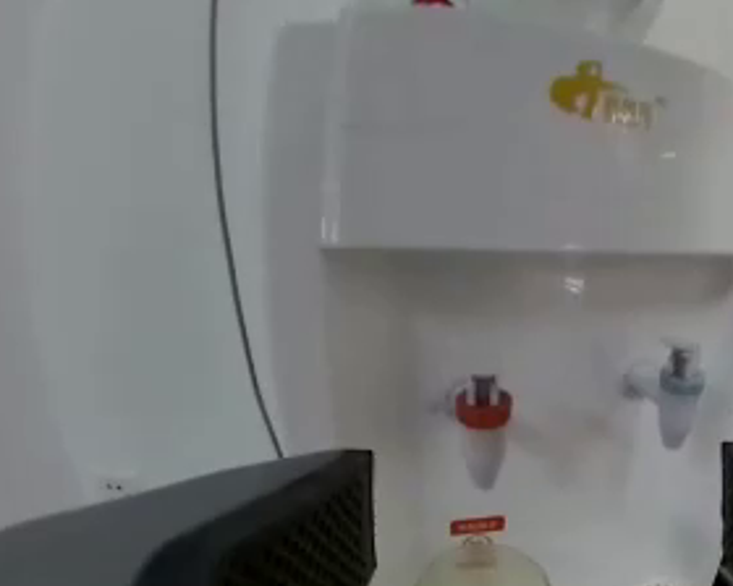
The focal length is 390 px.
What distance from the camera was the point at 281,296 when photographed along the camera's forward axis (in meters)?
0.196

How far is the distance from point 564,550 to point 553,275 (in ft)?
0.687

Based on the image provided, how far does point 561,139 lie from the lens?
0.505 ft

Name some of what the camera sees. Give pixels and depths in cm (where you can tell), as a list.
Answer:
- blue tap (681,383): 15.9 cm
- red tap (482,412): 16.9 cm
- curved white wall (27,105)
- white water dispenser (553,142)

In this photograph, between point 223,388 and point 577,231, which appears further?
point 223,388

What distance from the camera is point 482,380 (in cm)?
16.9

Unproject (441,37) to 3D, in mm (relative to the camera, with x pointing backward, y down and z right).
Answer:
(-152, -110, 24)

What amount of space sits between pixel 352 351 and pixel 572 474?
0.162 metres

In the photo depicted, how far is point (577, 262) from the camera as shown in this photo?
190 mm

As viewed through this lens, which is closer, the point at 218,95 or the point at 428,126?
the point at 428,126

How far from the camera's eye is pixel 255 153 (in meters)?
0.441

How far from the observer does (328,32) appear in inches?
6.30

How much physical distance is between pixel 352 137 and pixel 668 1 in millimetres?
563

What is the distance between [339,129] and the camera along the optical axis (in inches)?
6.61

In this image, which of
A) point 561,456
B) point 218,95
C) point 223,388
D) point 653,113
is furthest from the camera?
point 223,388

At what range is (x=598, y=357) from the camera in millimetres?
202

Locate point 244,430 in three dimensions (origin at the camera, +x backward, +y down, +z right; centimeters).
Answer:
(-48.8, 15.7, -14.7)

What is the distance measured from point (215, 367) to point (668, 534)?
1.579 feet
